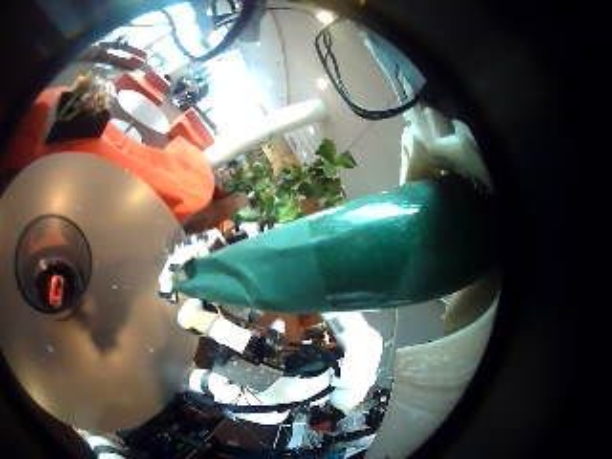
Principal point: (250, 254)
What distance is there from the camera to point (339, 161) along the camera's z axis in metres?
1.244

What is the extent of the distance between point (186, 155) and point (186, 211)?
3.859 ft

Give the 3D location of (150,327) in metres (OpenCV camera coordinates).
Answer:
(-0.306, 0.229, 0.361)

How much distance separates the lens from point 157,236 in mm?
527

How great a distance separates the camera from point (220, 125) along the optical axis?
348.1 centimetres

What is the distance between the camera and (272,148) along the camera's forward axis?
4.773 meters

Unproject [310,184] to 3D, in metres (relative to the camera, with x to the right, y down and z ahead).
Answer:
(0.830, -0.938, 1.695)

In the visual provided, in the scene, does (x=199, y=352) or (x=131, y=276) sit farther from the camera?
(x=199, y=352)

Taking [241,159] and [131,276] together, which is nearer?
[131,276]

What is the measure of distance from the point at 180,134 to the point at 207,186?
5.637ft

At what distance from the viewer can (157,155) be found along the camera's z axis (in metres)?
1.175

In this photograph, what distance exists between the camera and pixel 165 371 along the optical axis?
326 millimetres

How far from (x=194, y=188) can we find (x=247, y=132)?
84.43 inches

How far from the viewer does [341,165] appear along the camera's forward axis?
4.064 feet

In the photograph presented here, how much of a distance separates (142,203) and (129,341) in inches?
20.31

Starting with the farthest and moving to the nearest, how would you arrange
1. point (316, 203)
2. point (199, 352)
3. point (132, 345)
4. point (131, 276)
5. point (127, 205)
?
1. point (316, 203)
2. point (199, 352)
3. point (127, 205)
4. point (131, 276)
5. point (132, 345)

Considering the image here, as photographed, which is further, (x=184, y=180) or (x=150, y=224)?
(x=184, y=180)

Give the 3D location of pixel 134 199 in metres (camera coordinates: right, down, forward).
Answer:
(-0.459, -0.223, 0.460)

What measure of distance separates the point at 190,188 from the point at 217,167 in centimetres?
190.5

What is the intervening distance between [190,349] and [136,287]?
0.295 meters

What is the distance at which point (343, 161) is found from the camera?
4.009 ft

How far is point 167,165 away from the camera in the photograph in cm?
129.2

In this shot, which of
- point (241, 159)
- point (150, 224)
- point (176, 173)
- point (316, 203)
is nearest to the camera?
point (150, 224)
